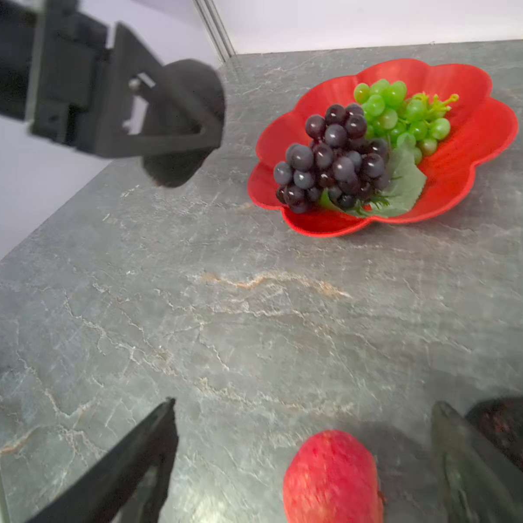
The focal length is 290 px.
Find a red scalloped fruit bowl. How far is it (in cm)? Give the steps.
Position in the image: (485, 122)
Opposite edges: (248, 191), (508, 106)
Apparent span = √((508 - 248)² + (191 - 106)²) = 274 px
Actual span ≈ 24.3 cm
Depth = focal length × actual span / apparent span = 290 × 24.3 / 274 = 25.7 cm
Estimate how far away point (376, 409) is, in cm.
20.0
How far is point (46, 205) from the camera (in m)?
0.56
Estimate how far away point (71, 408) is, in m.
0.28
